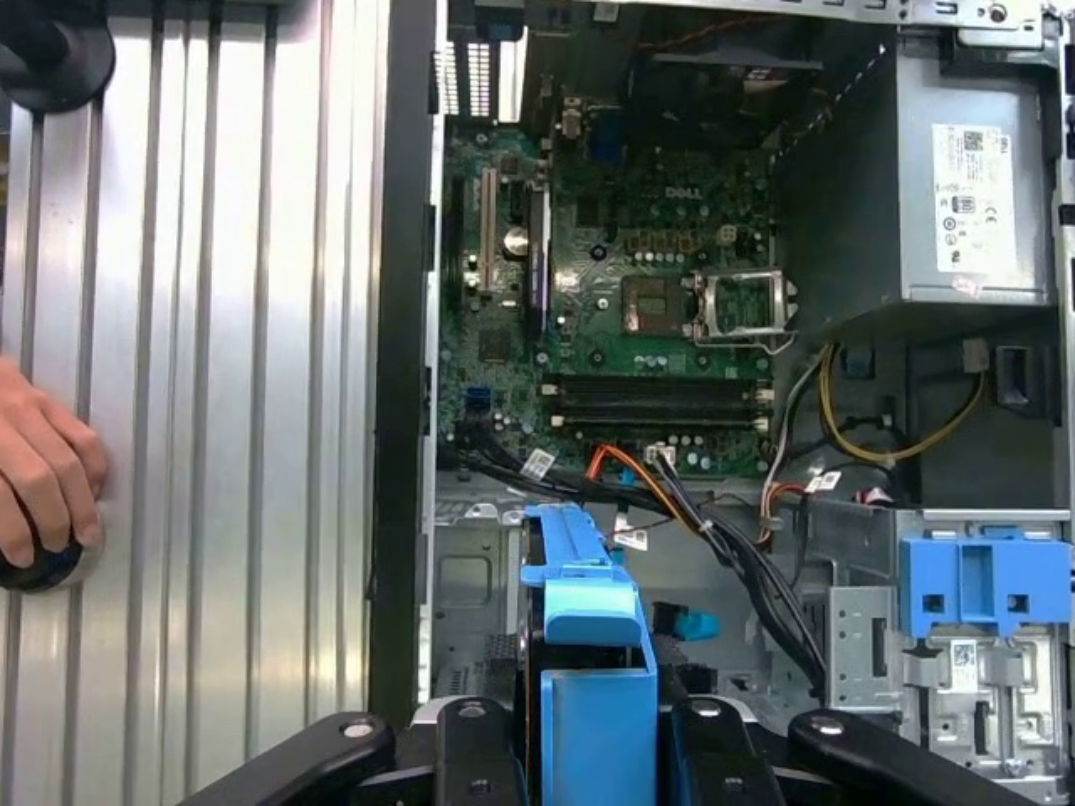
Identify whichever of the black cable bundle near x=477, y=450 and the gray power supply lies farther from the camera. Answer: the black cable bundle
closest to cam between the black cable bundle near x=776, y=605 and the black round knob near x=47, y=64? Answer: the black cable bundle
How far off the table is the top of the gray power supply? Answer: 6.0 inches
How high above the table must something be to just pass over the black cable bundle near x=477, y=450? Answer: 3.1 inches
